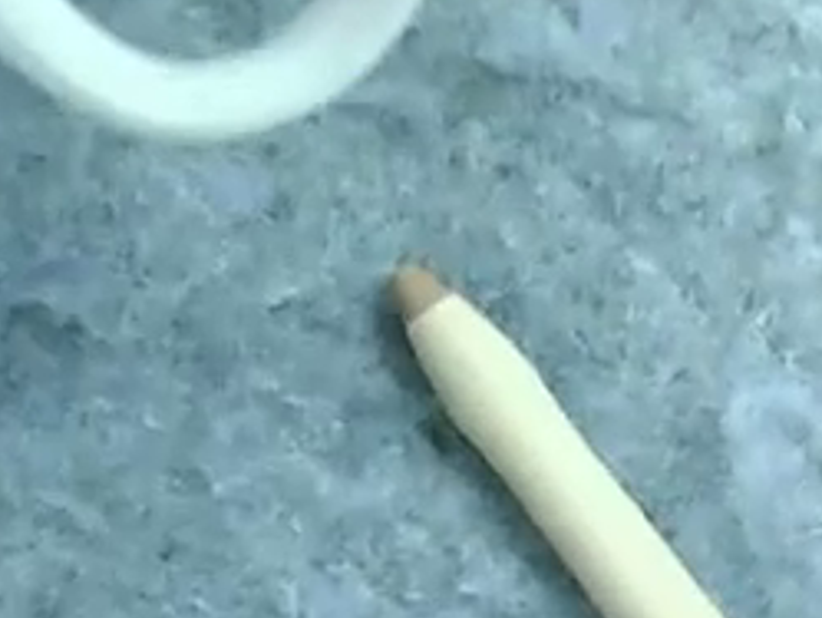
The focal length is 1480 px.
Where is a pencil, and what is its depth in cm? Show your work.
Location: (609, 563)
Opposite edges: (603, 616), (677, 560)
Span in pixels = √((677 - 603)² + (616 - 560)²) = 93 px
True span ≈ 1.1 cm
Depth = focal length × true span / span in pixels = 1480 × 1.1 / 93 = 17.5 cm
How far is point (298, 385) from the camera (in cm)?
17.7
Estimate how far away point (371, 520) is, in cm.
17.8
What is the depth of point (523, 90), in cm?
17.9
